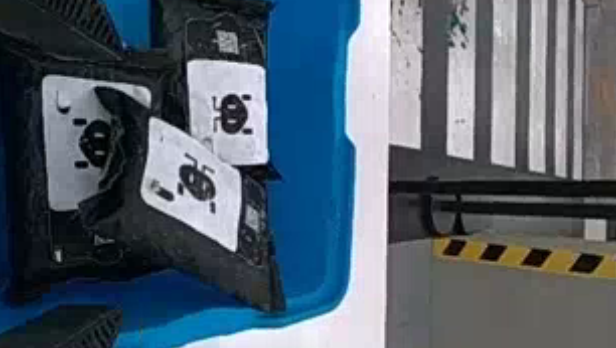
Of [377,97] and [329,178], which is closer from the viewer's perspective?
[329,178]

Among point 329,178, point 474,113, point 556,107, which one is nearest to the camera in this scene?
point 329,178

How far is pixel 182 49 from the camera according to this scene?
0.26m

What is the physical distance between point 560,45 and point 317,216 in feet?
16.88

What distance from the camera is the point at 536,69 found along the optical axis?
12.721 ft

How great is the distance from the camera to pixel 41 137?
0.20m

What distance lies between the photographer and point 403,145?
2063 mm

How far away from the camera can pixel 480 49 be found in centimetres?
284.2

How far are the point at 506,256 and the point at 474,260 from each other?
0.470ft

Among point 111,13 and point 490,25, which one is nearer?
point 111,13

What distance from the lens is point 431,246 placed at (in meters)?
2.24

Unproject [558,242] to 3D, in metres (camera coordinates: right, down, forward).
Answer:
(1.177, 0.323, 2.118)

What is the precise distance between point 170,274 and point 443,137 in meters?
2.31

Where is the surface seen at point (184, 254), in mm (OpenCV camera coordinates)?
(-59, 38, 203)

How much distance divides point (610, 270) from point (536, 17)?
2.83 meters

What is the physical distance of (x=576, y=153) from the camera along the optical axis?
518.5 centimetres

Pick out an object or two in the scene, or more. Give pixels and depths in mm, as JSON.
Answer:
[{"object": "slanted packet", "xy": [196, 242], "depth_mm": 208}, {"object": "wider packet", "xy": [31, 190], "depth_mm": 196}]

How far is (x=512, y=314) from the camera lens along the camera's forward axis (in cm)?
198.3
